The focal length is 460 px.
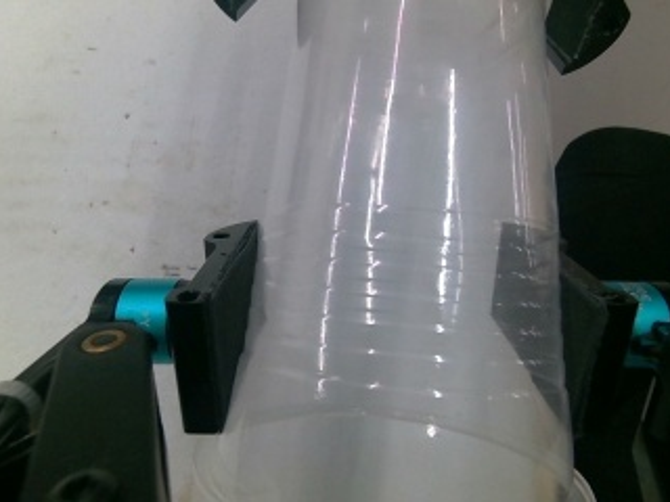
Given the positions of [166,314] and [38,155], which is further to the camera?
[38,155]

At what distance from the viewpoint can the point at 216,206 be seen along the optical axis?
214 mm

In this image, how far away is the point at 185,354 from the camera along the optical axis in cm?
8.0

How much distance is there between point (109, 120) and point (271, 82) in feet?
0.268

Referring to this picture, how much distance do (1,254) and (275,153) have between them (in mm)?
133

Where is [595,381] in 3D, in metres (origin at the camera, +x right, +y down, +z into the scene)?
(0.045, 0.023, 0.077)

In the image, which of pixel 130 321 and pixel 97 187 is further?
pixel 97 187

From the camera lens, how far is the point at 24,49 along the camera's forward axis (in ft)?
0.769

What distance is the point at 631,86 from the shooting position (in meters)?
0.561

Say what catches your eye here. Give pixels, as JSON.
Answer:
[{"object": "clear plastic cup", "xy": [398, 260]}]

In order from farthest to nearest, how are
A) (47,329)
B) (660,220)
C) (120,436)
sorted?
(660,220), (47,329), (120,436)

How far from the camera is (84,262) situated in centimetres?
20.7

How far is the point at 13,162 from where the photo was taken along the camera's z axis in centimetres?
21.9

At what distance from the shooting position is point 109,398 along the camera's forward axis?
0.059 m

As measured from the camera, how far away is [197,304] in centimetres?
7.7

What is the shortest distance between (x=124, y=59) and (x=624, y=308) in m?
0.248

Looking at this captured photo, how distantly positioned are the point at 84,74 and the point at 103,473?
0.240 metres

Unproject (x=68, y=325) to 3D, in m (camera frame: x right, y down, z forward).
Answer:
(-0.117, 0.033, 0.200)
